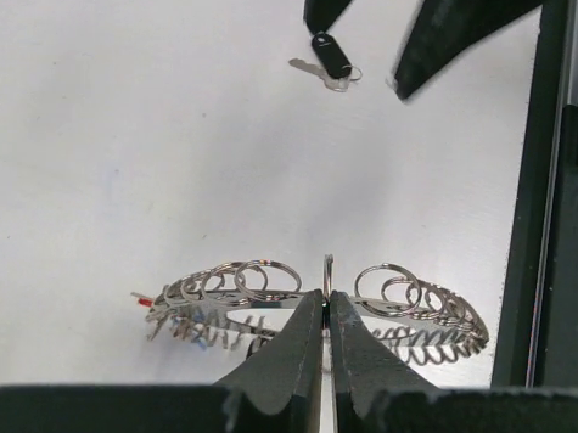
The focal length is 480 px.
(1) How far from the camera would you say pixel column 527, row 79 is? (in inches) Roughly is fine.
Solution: 17 in.
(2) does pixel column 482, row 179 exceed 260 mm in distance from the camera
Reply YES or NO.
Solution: YES.
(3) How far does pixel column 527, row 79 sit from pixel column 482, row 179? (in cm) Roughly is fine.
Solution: 12 cm.
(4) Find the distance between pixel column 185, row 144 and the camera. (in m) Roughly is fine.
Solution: 0.36 m.
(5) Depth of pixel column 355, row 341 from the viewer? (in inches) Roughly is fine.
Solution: 4 in.
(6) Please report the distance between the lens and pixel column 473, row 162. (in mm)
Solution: 386 mm.
